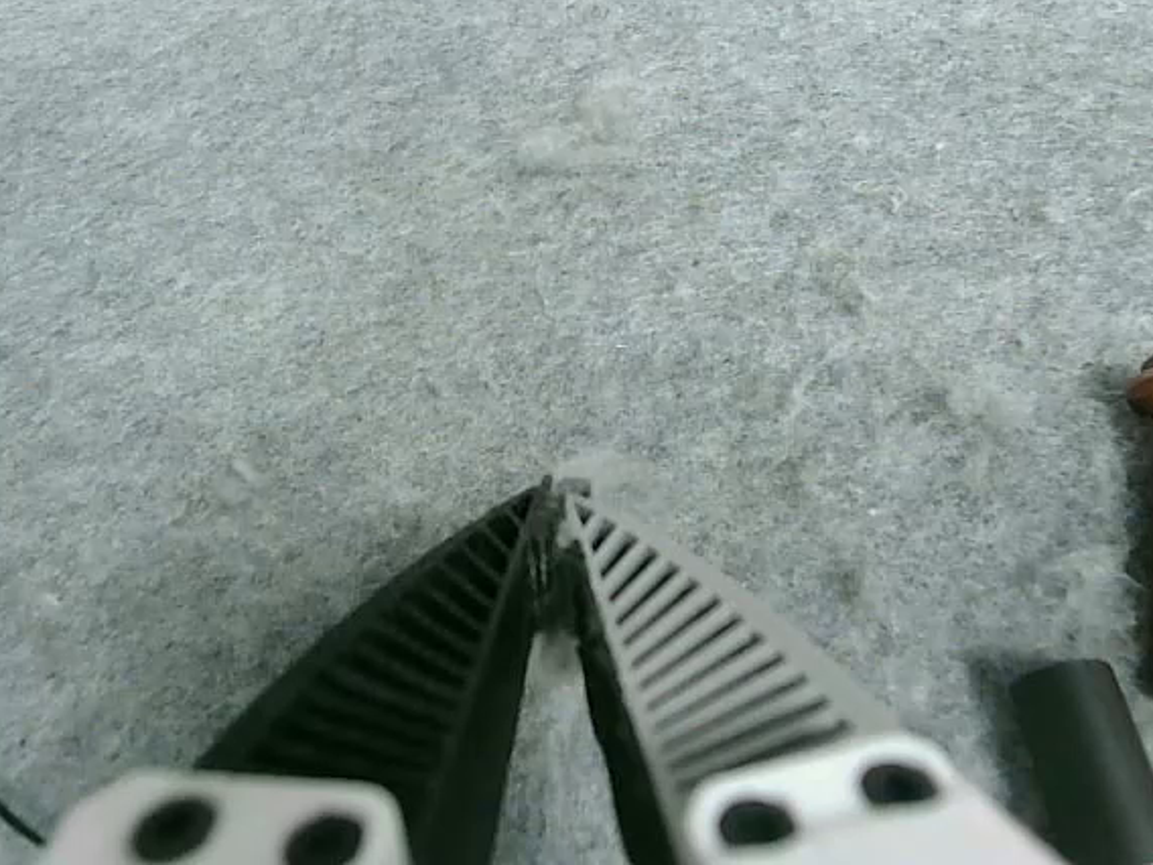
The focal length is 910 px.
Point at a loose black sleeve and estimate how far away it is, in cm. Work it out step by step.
Position in the image: (1099, 758)
Endpoints: (1037, 795), (1146, 751)
Apparent size = √((1146 - 1037)² + (795 - 751)²) = 118 px
True size ≈ 1.9 cm
Depth = focal length × true size / apparent size = 910 × 1.9 / 118 = 14.7 cm
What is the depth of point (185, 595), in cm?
21.2
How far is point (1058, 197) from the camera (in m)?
0.244
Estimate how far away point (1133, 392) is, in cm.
19.6
